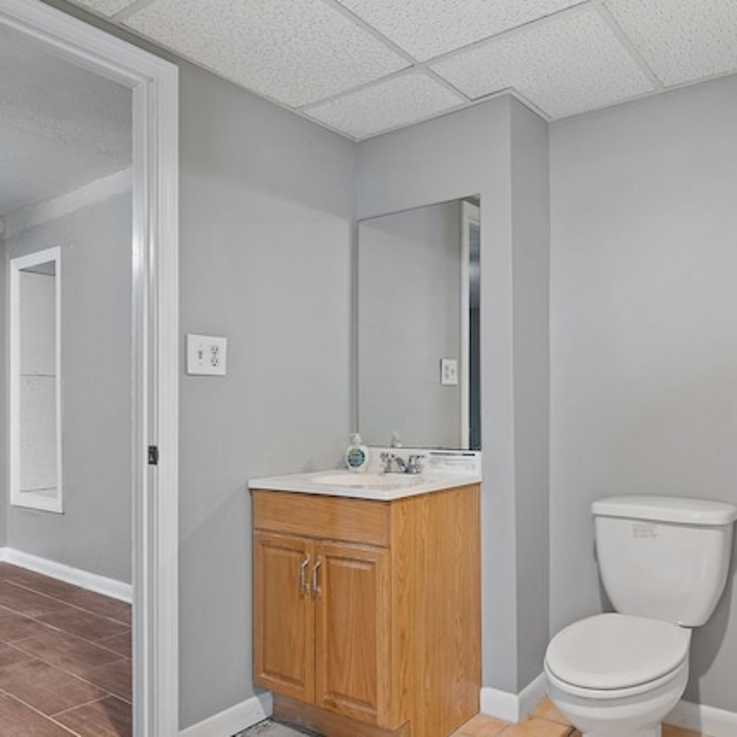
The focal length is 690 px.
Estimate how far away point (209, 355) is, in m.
2.203
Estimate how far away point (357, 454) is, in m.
2.658
